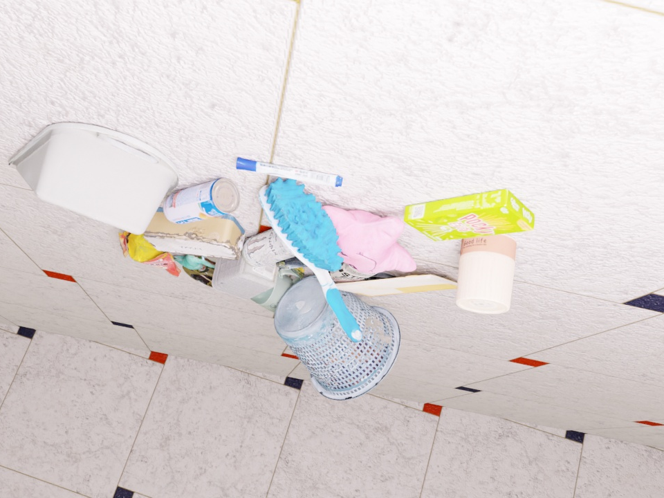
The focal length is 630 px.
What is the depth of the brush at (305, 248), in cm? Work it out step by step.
Opposite edges: (261, 189), (362, 333)
True size parallel to the image plane ≈ 26.5 cm
Size in pixels = √((362 - 261)² + (333 - 189)²) = 176 px
Depth = focal length · true size / size in pixels = 630 · 26.5 / 176 = 94.9 cm
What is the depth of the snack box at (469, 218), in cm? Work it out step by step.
Opposite edges: (406, 222), (528, 208)
True size parallel to the image plane ≈ 17.0 cm
Size in pixels = √((528 - 406)² + (222 - 208)²) = 123 px
Depth = focal length · true size / size in pixels = 630 · 17.0 / 123 = 87.1 cm
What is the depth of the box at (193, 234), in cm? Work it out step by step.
Opposite edges: (146, 229), (241, 238)
True size parallel to the image plane ≈ 17.0 cm
Size in pixels = √((241 - 146)² + (238 - 229)²) = 95 px
Depth = focal length · true size / size in pixels = 630 · 17.0 / 95 = 112.7 cm
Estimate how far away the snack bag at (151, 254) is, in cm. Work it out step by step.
Opposite edges: (119, 237), (181, 270)
True size parallel to the image plane ≈ 14.3 cm
Size in pixels = √((181 - 119)² + (270 - 237)²) = 70 px
Depth = focal length · true size / size in pixels = 630 · 14.3 / 70 = 128.7 cm
